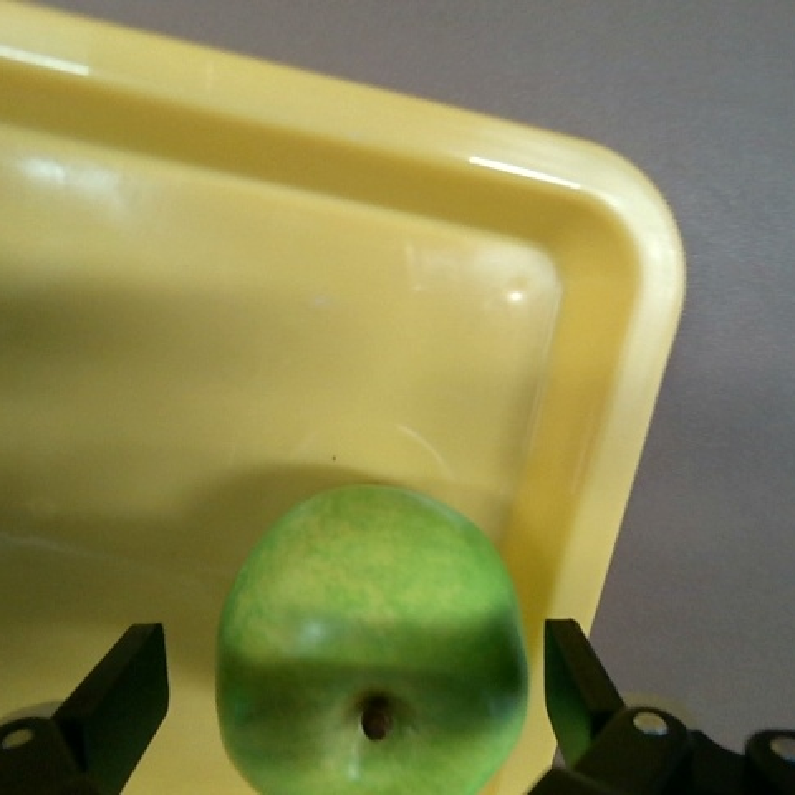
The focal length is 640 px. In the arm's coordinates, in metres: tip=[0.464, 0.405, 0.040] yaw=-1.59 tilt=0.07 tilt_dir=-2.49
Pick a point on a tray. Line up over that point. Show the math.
Tray: pixel (189, 289)
Going straight down, the gripper lands at: (356, 633)
Error right in the picture ≈ -0.046 m
Error up in the picture ≈ 0.087 m
Picture right, in the arm's axes = (cos(yaw), sin(yaw)) = (cos(-1.59), sin(-1.59)) = (-0.019, -1.000)
Picture up, in the arm's axes = (-sin(yaw), cos(yaw)) = (1.000, -0.019)
Move = error right * picture right + error up * picture up = -0.046 * (-0.019, -1.000) + 0.087 * (1.000, -0.019) = (0.088, 0.044) m
New position = tip + move = (0.464, 0.405) + (0.088, 0.044) = (0.552, 0.449) m
Length of the move = sqrt(0.088^2 + 0.044^2) = 0.098 m
Lined up before the move (within 0.02 m)? 0.098 >= 0.02, so no
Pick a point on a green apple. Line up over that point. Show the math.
Green apple: pixel (373, 661)
Going straight down, the gripper lands at: (356, 633)
Error right in the picture ≈ 0.004 m
Error up in the picture ≈ 0.008 m, ignoring height (the point only appears below the landing spot because of the viewpoint)
Picture right, in the arm's axes = (cos(yaw), sin(yaw)) = (cos(-1.59), sin(-1.59)) = (-0.019, -1.000)
Picture up, in the arm's axes = (-sin(yaw), cos(yaw)) = (1.000, -0.019)
Move = error right * picture right + error up * picture up = 0.004 * (-0.019, -1.000) + 0.008 * (1.000, -0.019) = (0.008, -0.004) m
New position = tip + move = (0.464, 0.405) + (0.008, -0.004) = (0.472, 0.401) m
Length of the move = sqrt(0.008^2 + (-0.004)^2) = 0.009 m
Lined up before the move (within 0.02 m)? 0.009 < 0.02, so yes
